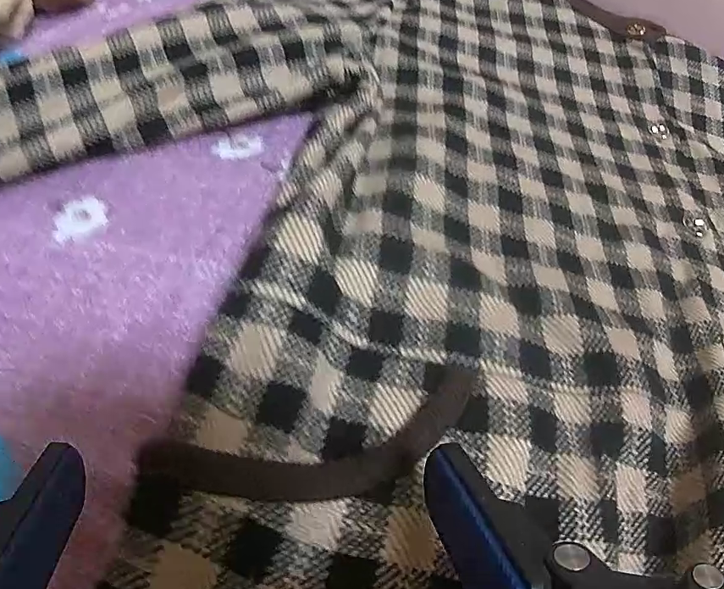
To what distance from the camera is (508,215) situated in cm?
22.5

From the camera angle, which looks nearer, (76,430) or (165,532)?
(165,532)

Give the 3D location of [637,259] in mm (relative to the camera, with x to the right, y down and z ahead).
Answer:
(131, -17, 222)

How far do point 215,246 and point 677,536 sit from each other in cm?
19.6

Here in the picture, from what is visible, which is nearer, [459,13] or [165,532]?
[165,532]

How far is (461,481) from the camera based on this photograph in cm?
10.2

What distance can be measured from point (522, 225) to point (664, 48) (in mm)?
247

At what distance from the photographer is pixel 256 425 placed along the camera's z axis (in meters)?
0.137

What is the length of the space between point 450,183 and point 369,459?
13.4cm

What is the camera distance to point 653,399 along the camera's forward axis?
16.9 cm

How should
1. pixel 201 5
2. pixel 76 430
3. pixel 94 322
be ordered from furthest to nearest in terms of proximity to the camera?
pixel 201 5 > pixel 94 322 > pixel 76 430

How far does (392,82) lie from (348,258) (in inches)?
5.41

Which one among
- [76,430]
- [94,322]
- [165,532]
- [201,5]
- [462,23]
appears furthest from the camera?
[462,23]

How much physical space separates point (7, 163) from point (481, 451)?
0.229 metres

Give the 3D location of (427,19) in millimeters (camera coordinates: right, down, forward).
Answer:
(52, -187, 323)

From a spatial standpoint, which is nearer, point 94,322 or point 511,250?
point 94,322

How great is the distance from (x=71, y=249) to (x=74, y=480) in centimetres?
11.8

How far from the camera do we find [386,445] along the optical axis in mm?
147

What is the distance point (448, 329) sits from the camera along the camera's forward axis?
0.583 ft

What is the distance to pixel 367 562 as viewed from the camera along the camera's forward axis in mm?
120

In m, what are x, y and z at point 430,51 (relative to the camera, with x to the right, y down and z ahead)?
(0.049, -0.153, 0.306)

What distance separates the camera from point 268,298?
0.159 meters

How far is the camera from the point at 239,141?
241mm
